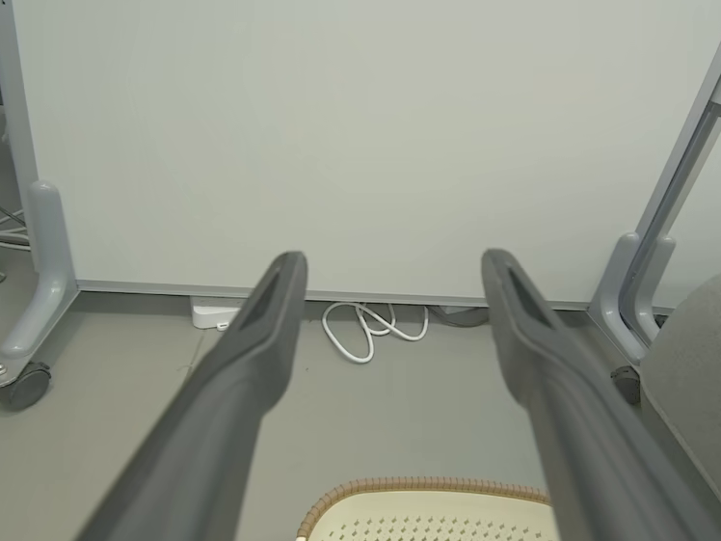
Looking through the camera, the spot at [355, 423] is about 71 centimetres away.
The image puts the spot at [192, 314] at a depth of 85 centimetres.
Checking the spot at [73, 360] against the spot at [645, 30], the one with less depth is the spot at [645, 30].
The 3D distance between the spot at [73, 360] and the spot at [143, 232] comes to 22 centimetres.
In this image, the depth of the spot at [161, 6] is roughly 57 centimetres.
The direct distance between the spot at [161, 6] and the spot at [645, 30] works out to 66 centimetres.
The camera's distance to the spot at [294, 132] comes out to 67 centimetres.
